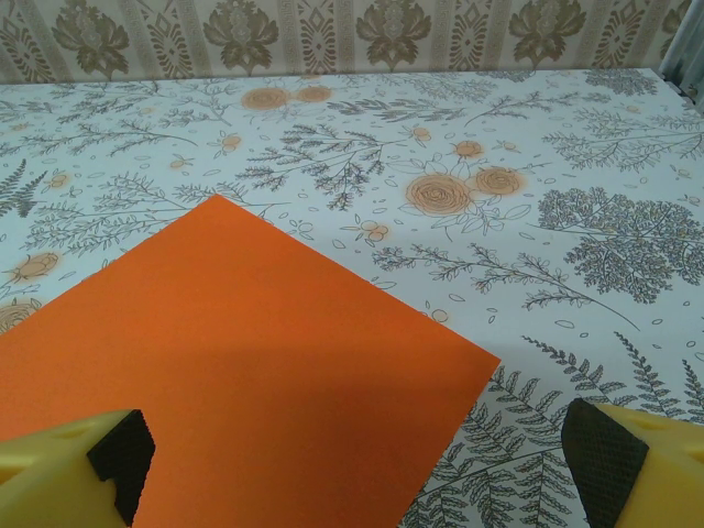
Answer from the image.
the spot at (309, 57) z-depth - 41.3 centimeters
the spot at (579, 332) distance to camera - 20.0 centimeters
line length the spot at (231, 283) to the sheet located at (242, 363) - 4.9 centimeters
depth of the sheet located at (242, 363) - 19.3 centimeters
